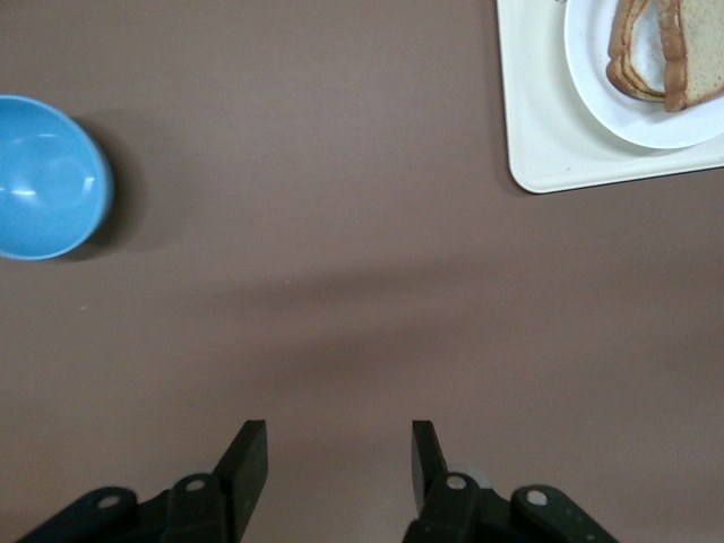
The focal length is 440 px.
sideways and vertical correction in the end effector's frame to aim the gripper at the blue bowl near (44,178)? 28.9 cm to the left, then 13.2 cm up.
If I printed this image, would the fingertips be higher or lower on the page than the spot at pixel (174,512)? Higher.
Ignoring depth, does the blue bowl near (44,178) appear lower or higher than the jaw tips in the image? Higher.
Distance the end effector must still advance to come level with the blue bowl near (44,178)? 25.3 cm.
